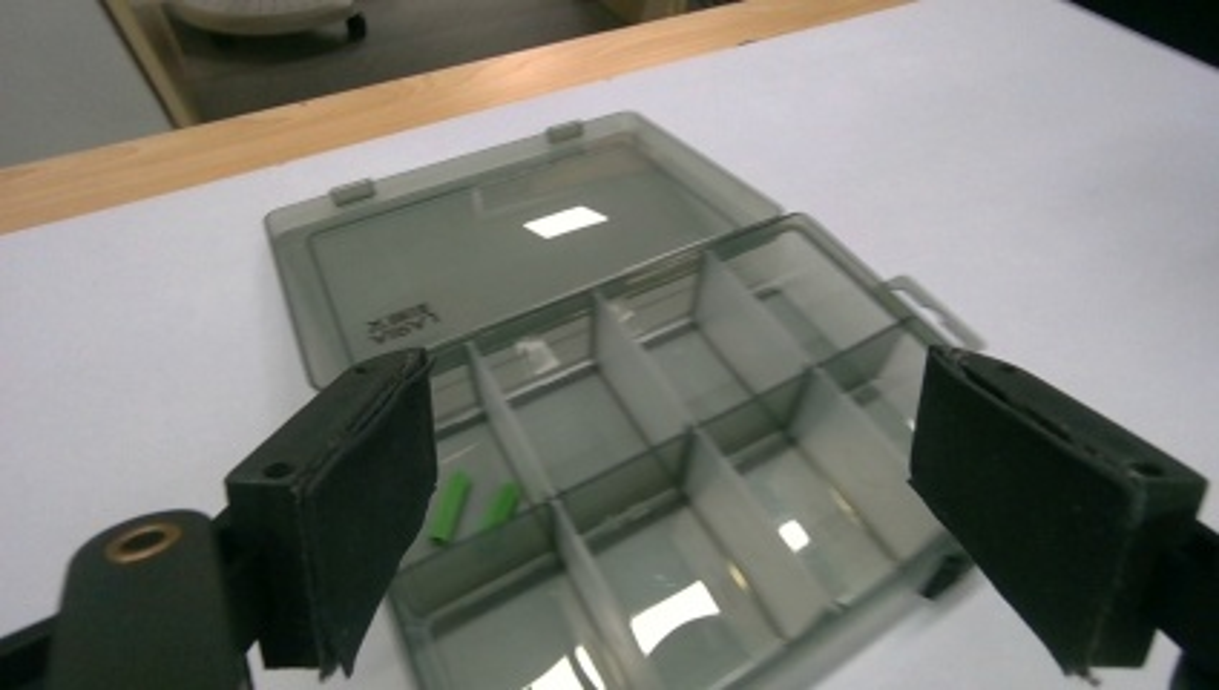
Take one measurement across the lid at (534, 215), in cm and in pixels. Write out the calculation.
Physical size ≈ 20.3 cm
Opposite edges: (287, 300), (704, 158)
Apparent size = √((704 − 287)² + (300 − 158)²) = 441 px
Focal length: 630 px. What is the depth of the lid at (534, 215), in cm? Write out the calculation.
Depth = focal length × physical size / apparent size = 630 × 20.3 / 441 = 29.0 cm
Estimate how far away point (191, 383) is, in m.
0.242
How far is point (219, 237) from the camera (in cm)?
29.4
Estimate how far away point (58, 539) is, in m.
0.202
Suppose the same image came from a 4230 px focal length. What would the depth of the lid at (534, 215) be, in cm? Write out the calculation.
Depth = focal length × physical size / apparent size = 4230 × 20.3 / 441 = 194.7 cm
